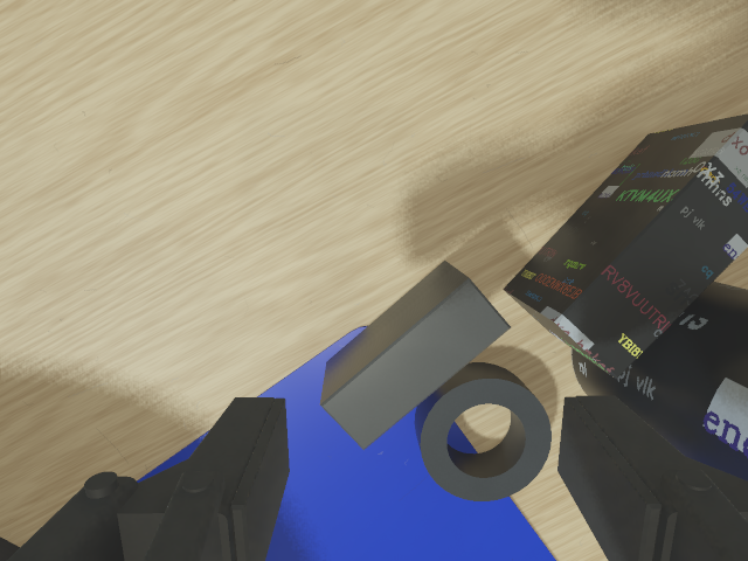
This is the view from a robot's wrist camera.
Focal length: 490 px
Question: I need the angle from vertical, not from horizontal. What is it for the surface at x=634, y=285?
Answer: 90 deg

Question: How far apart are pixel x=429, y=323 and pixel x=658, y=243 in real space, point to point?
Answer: 7.4 centimetres

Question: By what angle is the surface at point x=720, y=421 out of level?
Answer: 90 deg

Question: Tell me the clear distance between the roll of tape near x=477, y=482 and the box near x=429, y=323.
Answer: 1.4 centimetres

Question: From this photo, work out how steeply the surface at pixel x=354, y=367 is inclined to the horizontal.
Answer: 89 deg

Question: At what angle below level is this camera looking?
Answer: 80 deg

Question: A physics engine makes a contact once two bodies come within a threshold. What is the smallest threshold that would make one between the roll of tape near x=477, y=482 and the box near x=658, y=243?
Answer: 2.3 centimetres

